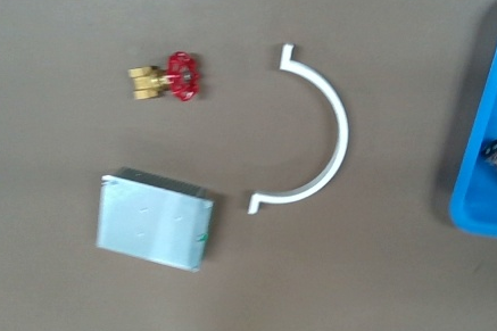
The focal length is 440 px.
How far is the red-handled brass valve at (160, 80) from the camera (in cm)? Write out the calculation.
Physical span ~ 7.3 cm
Edge pixels: (134, 87), (197, 72)
Span in pixels = sqrt((197 - 134)**2 + (87 - 72)**2) = 65 px
Distance from the camera = focal length * physical span / span in pixels = 440 * 7.3 / 65 = 49.4 cm
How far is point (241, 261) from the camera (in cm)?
58.3
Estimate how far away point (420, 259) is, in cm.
56.4
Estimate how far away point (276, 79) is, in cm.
49.5
